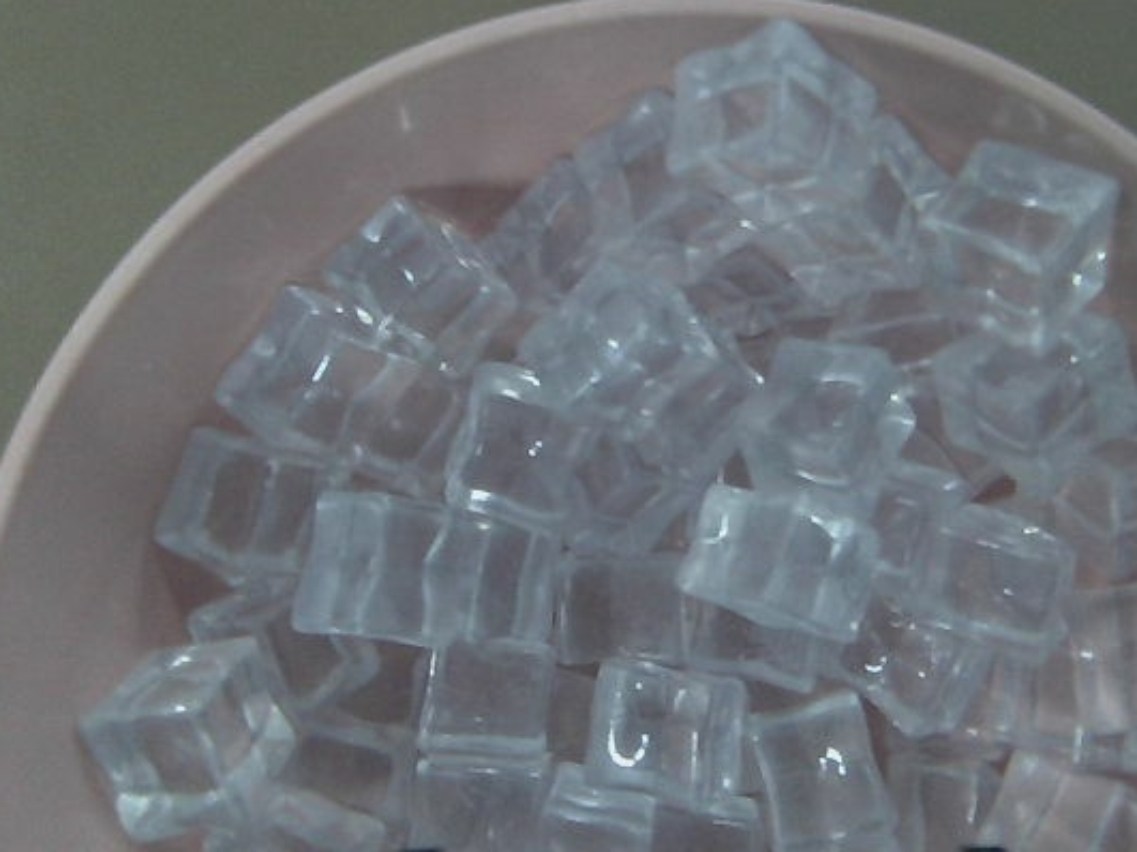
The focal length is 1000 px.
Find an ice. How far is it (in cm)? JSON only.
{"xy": [1020, 225], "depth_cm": 14.1}
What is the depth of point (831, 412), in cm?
16.6
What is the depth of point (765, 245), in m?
0.159
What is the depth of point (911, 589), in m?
0.169
